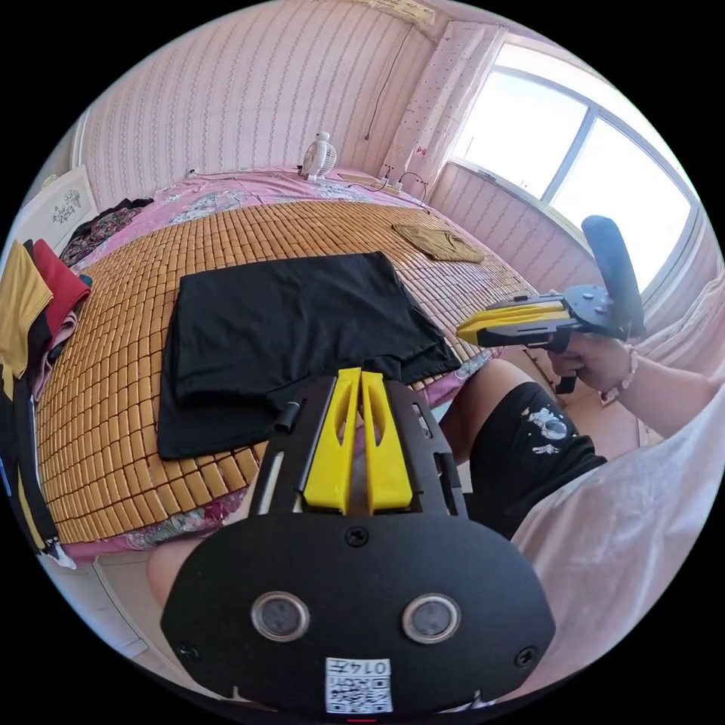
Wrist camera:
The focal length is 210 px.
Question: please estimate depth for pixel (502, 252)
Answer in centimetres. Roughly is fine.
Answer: 139 centimetres or so.

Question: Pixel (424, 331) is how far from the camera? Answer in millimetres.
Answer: 428 millimetres.

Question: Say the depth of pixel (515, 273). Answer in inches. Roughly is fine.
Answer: Maybe 36 inches.

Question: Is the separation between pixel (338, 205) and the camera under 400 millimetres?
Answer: No.

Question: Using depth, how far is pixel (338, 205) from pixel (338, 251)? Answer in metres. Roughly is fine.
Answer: Estimated: 0.48 metres.

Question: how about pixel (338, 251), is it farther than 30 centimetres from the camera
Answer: Yes.

